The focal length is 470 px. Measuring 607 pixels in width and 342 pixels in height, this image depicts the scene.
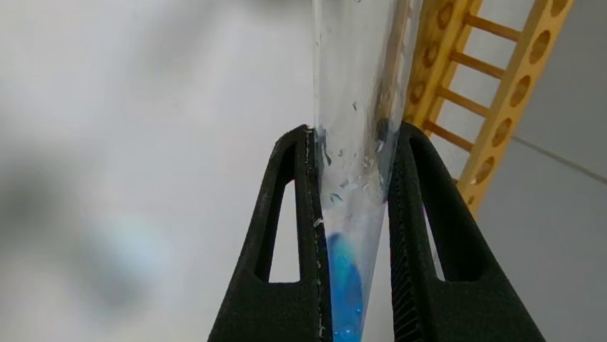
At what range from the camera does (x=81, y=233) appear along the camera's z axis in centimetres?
23.6

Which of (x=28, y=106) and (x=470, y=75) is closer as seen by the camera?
(x=28, y=106)

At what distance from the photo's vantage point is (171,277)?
0.976ft

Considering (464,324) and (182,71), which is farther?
(182,71)

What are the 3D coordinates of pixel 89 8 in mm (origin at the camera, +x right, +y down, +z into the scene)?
(-85, -65, 185)

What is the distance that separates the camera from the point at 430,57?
13.53 inches

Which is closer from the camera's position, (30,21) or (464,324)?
(464,324)

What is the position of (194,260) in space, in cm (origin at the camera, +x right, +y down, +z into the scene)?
(-7.0, 5.7, 30.4)

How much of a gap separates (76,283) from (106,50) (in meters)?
0.13

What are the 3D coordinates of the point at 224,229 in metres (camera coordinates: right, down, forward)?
(-0.052, 0.038, 0.311)

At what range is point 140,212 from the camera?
10.01 inches

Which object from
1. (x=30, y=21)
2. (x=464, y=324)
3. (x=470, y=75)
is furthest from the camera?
(x=470, y=75)

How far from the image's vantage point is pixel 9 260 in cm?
21.5

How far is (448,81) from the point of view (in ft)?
1.23

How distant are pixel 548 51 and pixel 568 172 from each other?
224 mm

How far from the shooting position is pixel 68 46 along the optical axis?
0.614 feet

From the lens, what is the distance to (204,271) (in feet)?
1.04

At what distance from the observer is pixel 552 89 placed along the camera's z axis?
469 mm

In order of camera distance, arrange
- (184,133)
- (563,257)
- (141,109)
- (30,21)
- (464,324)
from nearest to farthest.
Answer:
(464,324), (30,21), (141,109), (184,133), (563,257)

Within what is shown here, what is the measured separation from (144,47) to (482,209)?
452mm

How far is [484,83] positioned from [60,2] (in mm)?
391

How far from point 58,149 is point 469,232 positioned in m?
0.18

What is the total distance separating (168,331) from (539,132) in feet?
1.33
